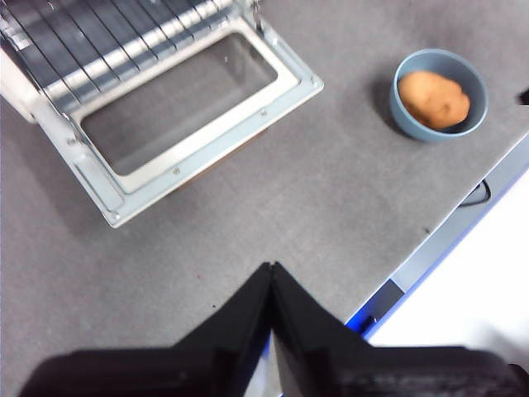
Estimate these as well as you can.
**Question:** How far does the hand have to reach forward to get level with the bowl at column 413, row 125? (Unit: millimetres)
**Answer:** Measured along the approach axis, the fingertips are short of the bowl at column 413, row 125 by 348 millimetres.

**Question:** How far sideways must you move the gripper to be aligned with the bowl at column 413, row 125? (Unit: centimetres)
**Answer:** Measured sideways from the fingers, the position of the bowl at column 413, row 125 is 17.0 centimetres right.

